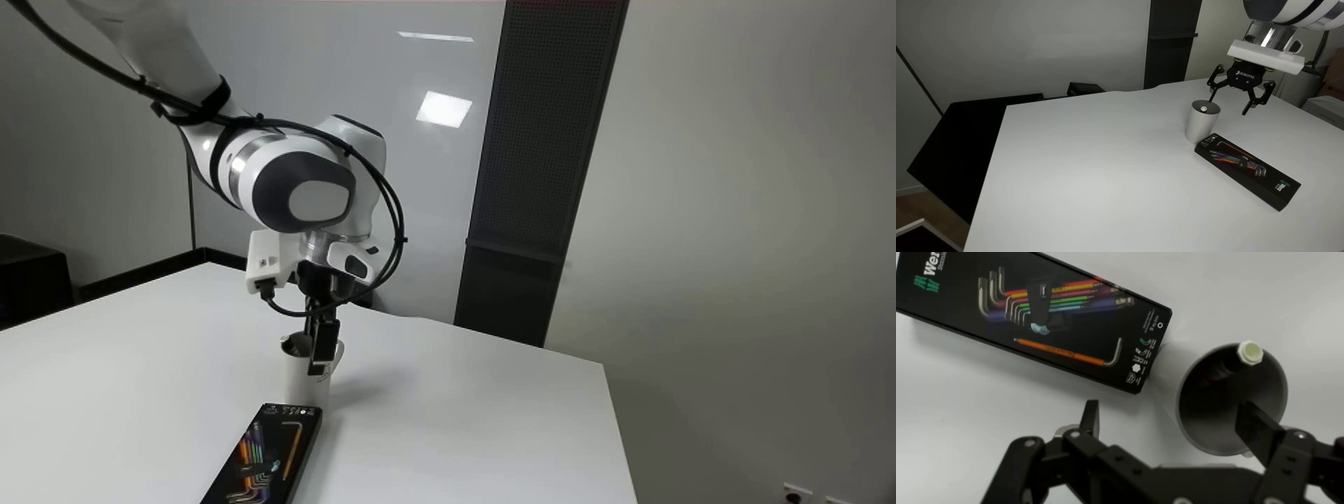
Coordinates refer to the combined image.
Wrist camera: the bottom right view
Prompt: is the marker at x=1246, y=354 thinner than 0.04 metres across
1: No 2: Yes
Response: 2

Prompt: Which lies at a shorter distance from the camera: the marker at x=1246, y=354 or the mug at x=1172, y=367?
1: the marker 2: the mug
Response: 1

